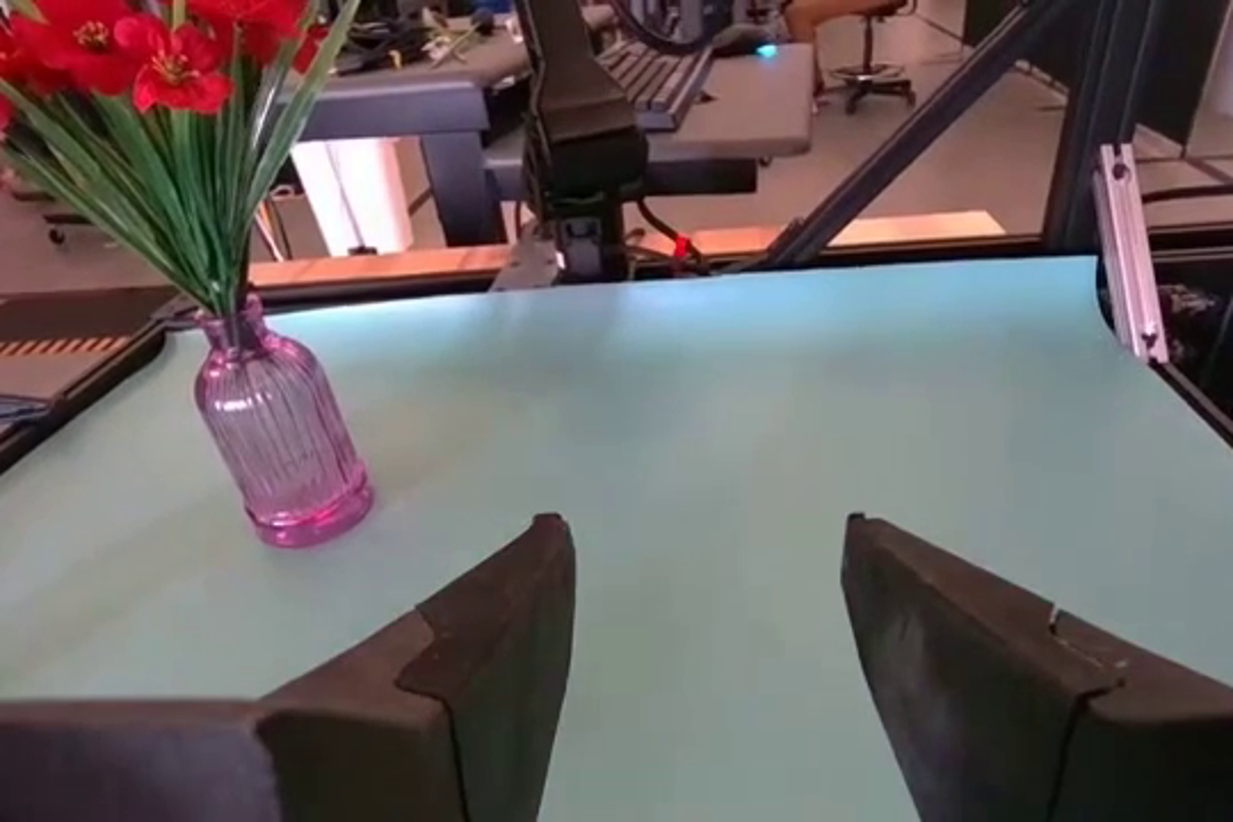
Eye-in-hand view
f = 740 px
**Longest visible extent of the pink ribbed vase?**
11.1cm

